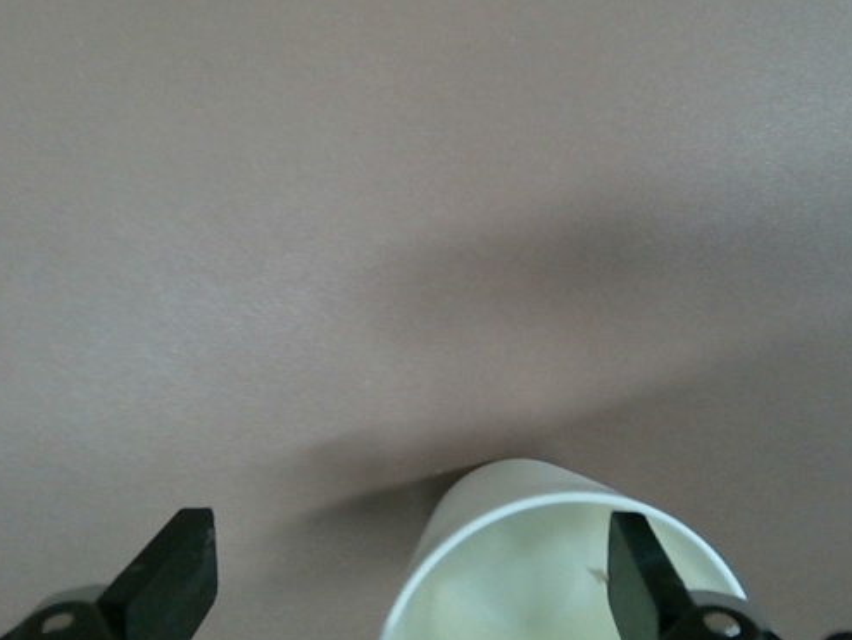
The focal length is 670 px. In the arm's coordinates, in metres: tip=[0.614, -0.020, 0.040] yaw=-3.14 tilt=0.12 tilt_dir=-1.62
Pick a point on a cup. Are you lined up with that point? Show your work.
Cup: pixel (501, 616)
Where the gripper would land: (411, 548)
Offset right in the picture ≈ 0.025 m
Offset up in the picture ≈ -0.037 m
Picture right, in the arm's axes = (cos(yaw), sin(yaw)) = (cos(-3.14), sin(-3.14)) = (-1.000, -0.002)
Picture up, in the arm's axes = (-sin(yaw), cos(yaw)) = (0.002, -1.000)
Move = offset right × picture right + offset up × picture up = 0.025 × (-1.000, -0.002) + (-0.037) × (0.002, -1.000) = (-0.025, 0.037) m
Goal = tip + move = (0.614, -0.020) + (-0.025, 0.037) = (0.589, 0.017) m
Length of the move = √((-0.025)² + 0.037²) = 0.045 m
Lined up (within 0.02 m)? 0.045 ≥ 0.02, so no
